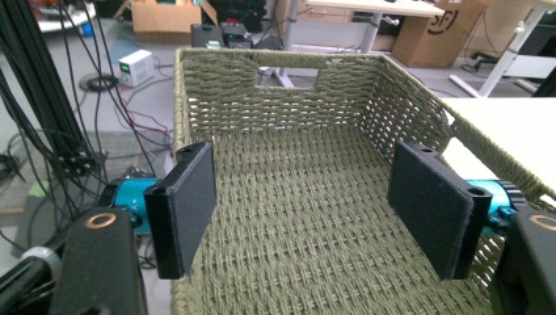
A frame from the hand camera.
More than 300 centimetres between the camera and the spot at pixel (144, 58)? No.
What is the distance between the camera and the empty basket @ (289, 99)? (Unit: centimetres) 37.4 centimetres.
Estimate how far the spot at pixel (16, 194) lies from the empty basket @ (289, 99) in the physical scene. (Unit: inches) 50.4 inches.
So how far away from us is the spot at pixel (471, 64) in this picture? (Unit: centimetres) 281.3 centimetres.
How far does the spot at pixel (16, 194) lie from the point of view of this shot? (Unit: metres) 1.098 metres.
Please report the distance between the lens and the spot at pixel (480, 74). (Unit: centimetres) 265.7 centimetres.
